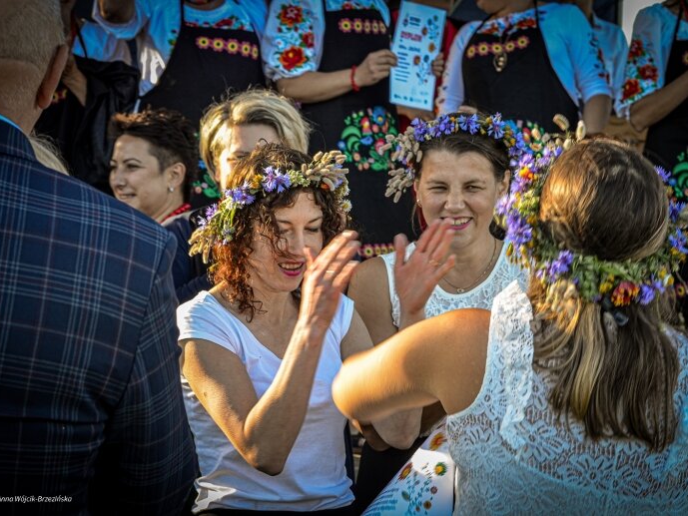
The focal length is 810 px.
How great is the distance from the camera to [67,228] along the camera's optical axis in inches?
61.5

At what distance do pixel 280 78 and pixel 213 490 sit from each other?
8.89ft

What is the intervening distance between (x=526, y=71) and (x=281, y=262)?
253 cm

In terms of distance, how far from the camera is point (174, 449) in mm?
1803

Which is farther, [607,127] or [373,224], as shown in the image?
[607,127]

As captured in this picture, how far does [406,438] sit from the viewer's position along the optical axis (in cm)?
262

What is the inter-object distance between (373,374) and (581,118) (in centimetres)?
324

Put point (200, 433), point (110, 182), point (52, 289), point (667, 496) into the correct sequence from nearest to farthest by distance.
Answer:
point (52, 289), point (667, 496), point (200, 433), point (110, 182)

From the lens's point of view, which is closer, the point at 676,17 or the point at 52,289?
the point at 52,289

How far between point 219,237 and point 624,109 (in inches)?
126

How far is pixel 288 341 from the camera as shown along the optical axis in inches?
105

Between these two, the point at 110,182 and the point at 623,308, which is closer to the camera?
the point at 623,308

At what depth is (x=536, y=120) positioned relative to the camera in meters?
4.61

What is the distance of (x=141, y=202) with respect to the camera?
4.32 metres

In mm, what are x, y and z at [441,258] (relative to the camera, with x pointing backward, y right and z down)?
(-2170, 262, 0)

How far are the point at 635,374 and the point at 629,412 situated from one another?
0.09 m

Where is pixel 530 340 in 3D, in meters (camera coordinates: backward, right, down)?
(-1.84, 0.42, 0.19)

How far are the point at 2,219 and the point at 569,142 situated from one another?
156 centimetres

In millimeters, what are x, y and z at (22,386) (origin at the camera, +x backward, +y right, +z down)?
(-1534, -607, 243)

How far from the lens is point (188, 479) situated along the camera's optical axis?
1.90 meters

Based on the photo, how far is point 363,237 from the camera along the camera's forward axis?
450cm

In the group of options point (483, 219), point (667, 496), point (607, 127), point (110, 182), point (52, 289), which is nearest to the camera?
point (52, 289)

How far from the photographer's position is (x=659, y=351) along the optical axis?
1856 millimetres
